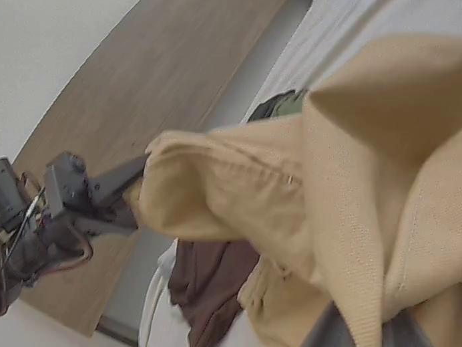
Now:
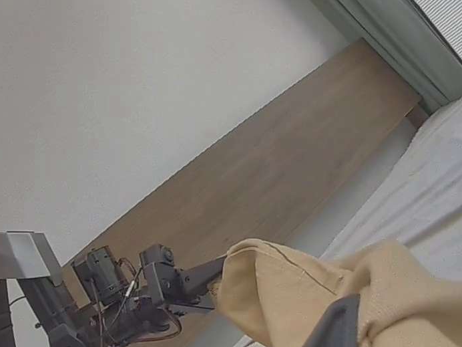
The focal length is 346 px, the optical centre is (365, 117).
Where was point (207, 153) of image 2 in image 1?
[92, 59]
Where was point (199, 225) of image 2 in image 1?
[100, 137]
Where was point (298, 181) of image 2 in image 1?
[196, 66]
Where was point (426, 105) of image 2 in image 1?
out of view
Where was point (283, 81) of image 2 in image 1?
out of view
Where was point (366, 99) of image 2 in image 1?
out of view
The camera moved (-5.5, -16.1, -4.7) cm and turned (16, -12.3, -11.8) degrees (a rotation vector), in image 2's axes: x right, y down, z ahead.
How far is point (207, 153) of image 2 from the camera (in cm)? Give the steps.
Match in image 1: (92, 59)
Lens distortion: too large to triangulate
Estimated depth ≈ 105.4 cm
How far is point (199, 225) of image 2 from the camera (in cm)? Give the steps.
Match in image 1: (100, 137)
Lens distortion: too large to triangulate
Estimated depth ≈ 95.4 cm
